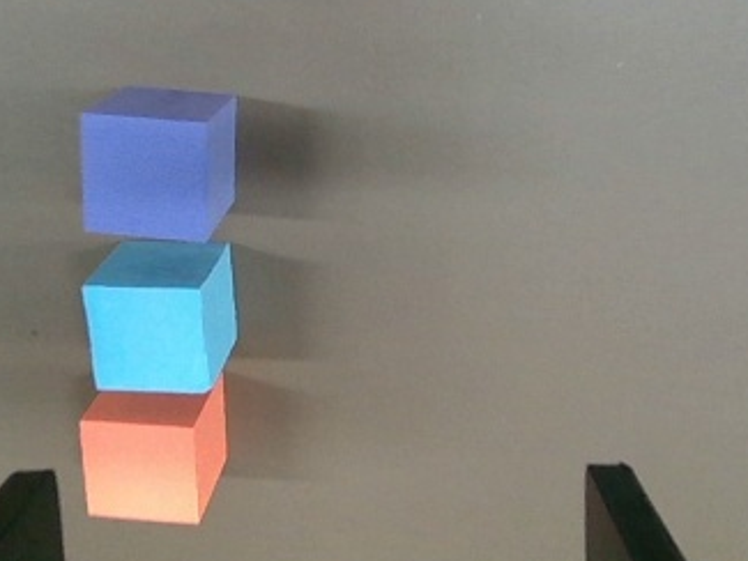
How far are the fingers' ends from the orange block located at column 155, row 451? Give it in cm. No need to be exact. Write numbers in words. Thirty-four centimetres
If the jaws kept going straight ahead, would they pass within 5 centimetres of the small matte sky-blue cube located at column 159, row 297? No
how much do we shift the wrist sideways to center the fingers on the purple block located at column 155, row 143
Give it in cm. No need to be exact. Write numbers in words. Left nine centimetres
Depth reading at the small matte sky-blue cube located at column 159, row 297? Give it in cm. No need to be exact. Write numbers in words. Forty-four centimetres
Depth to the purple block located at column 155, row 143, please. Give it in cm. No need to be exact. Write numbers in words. Forty-two centimetres
